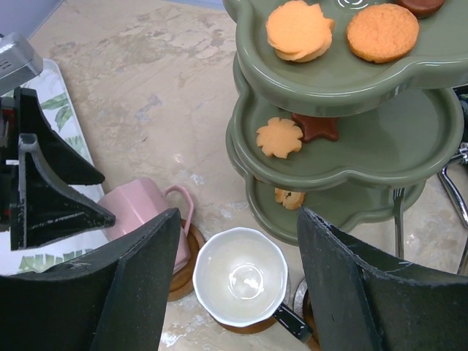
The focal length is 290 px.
How far is the cup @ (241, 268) from the fingertips along the camera's axes (x forward, y left, z up)? Express x, y, z in mm as the signed offset from the fingertips to it.
(122, -3, -66)
